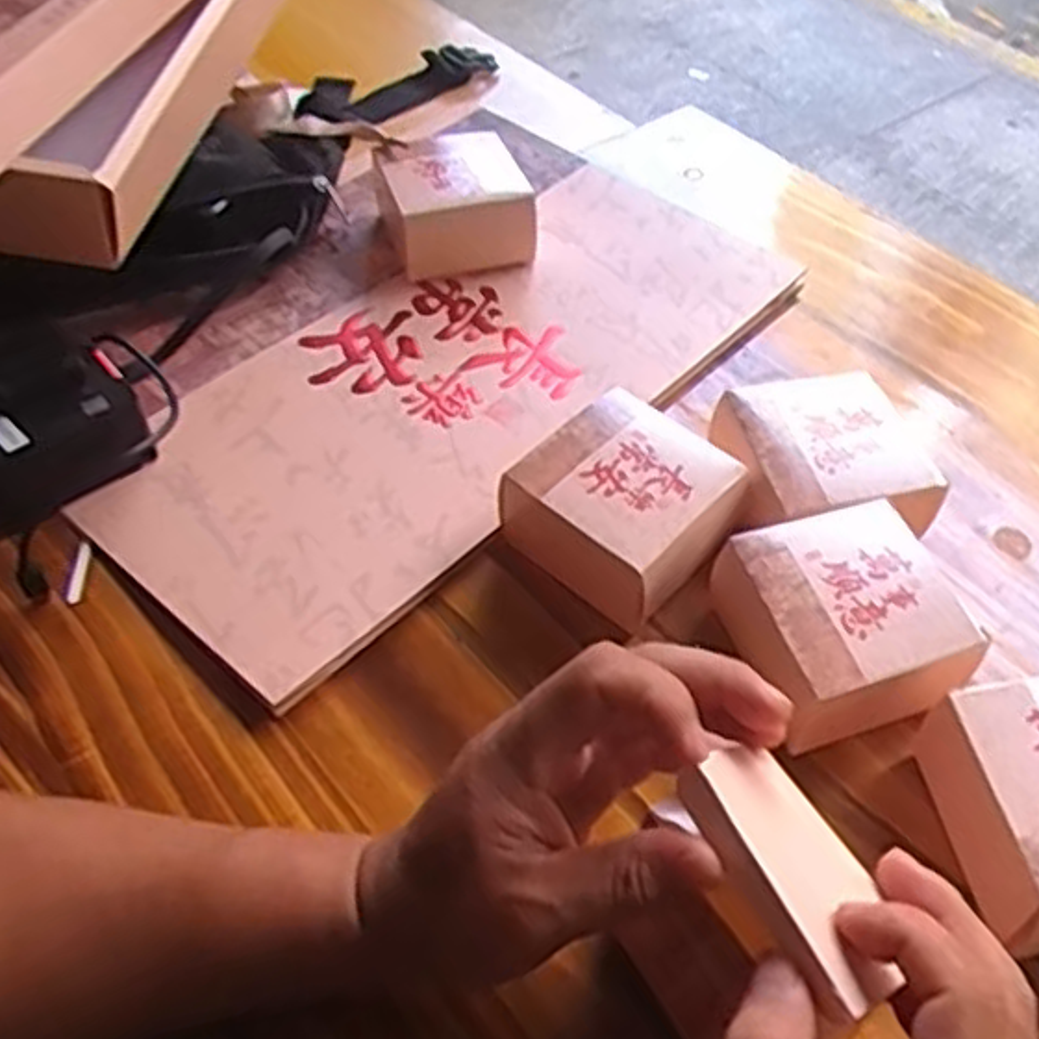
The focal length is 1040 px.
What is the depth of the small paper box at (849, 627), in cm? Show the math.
Edges: (788, 521), (897, 722)
True size ~ 10.2 cm
Apparent size = sqrt((897 - 788)**2 + (722 - 521)**2) = 229 px
Depth = focal length * true size / apparent size = 1040 * 10.2 / 229 = 46.3 cm
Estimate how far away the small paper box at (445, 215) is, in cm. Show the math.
Edges: (377, 203), (536, 203)
True size ~ 10.0 cm
Apparent size = 536 - 377 = 159 px
Depth = focal length * true size / apparent size = 1040 * 10.0 / 159 = 65.4 cm
